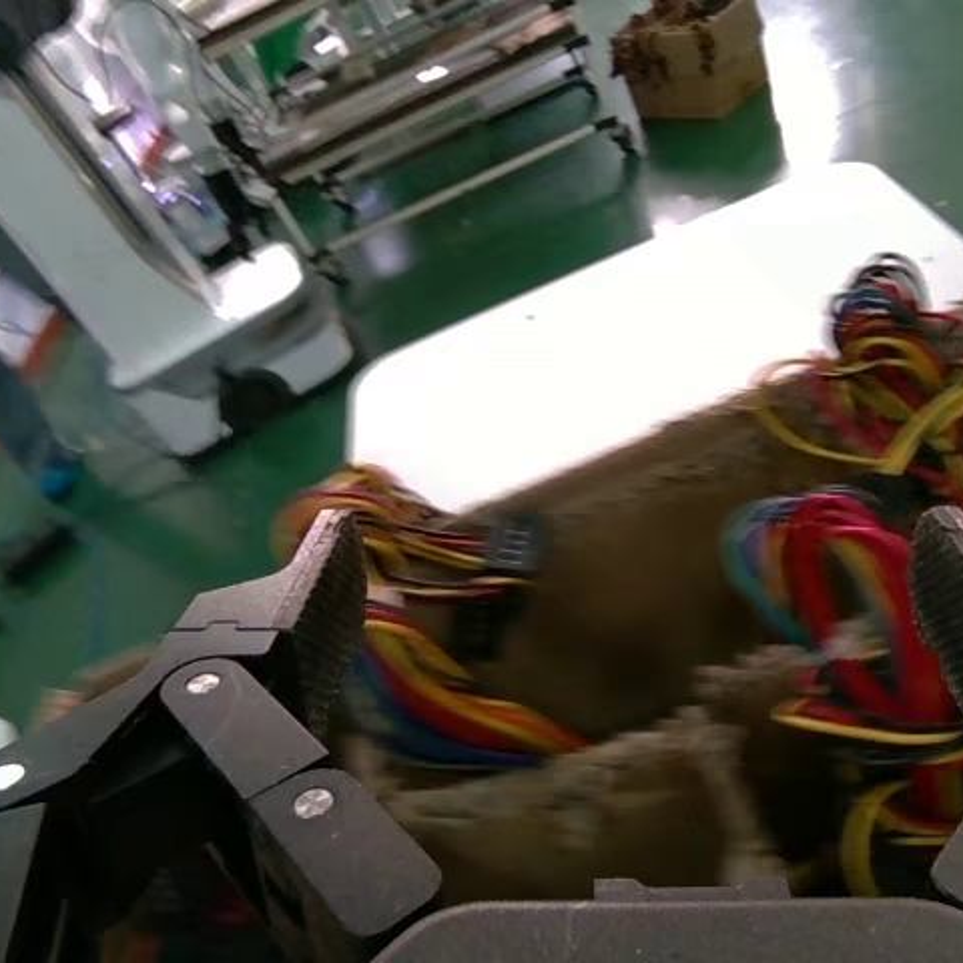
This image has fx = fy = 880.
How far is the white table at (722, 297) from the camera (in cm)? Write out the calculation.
Physical size ≈ 59.0 cm
Opposite edges: (350, 458), (929, 209)
Size in the image = sqrt((929 - 350)^2 + (458 - 209)^2) = 630 px
Depth = focal length * physical size / size in the image = 880 * 59.0 / 630 = 82.4 cm
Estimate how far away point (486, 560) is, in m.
0.267
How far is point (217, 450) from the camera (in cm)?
261.1
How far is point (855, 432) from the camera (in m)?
0.249
